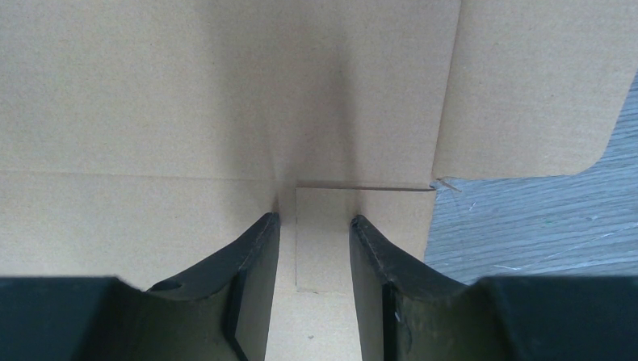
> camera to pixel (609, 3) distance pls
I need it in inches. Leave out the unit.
5
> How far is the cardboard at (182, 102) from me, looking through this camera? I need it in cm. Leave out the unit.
13
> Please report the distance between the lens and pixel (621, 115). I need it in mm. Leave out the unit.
131
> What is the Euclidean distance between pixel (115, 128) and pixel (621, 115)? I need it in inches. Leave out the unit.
8
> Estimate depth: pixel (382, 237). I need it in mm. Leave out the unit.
112
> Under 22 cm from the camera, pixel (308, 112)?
yes
